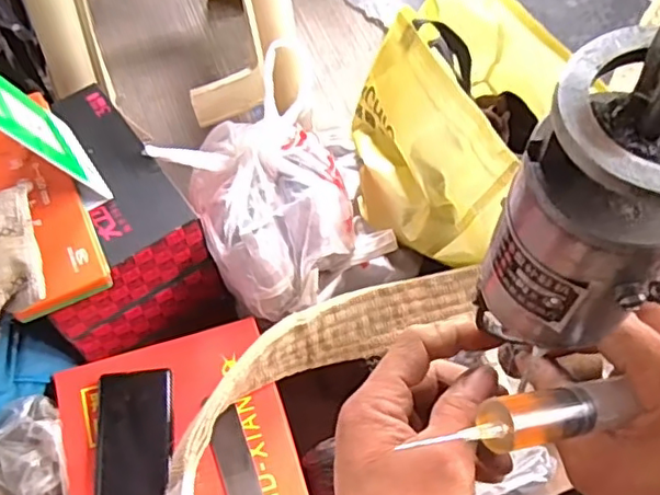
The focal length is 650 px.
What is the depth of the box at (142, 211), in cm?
69.5
